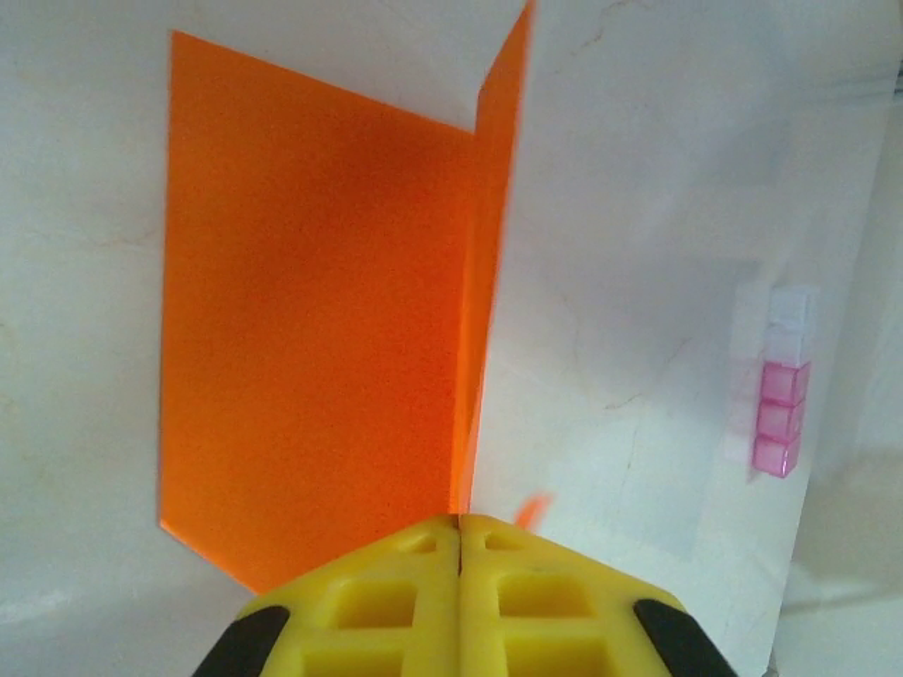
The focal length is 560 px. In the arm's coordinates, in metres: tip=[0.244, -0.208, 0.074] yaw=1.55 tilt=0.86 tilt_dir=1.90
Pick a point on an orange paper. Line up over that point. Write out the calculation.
Orange paper: at (311, 325)
Where the gripper would land: (279, 454)
Offset right in the picture ≈ 0.010 m
Offset up in the picture ≈ 0.030 m
Picture right, in the arm's axes = (cos(yaw), sin(yaw)) = (cos(1.55), sin(1.55)) = (0.021, 1.000)
Picture up, in the arm's axes = (-sin(yaw), cos(yaw)) = (-1.000, 0.021)
Move = offset right × picture right + offset up × picture up = 0.010 × (0.021, 1.000) + 0.030 × (-1.000, 0.021) = (-0.030, 0.011) m
Goal = tip + move = (0.244, -0.208) + (-0.030, 0.011) = (0.214, -0.197) m
Distance to move = √((-0.030)² + 0.011²) = 0.032 m
Already lined up (within 0.02 m)? 0.032 ≥ 0.02, so no
